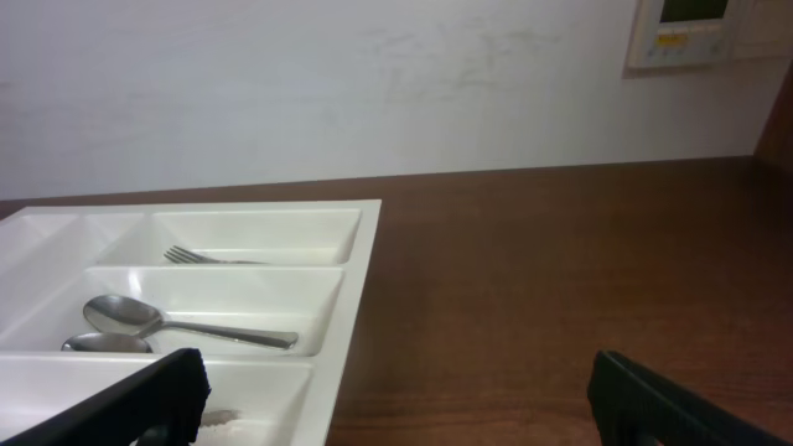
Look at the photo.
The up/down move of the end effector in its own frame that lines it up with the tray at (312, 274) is 112 mm down.
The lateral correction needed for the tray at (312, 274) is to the left.
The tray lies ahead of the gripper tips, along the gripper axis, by 221 mm.
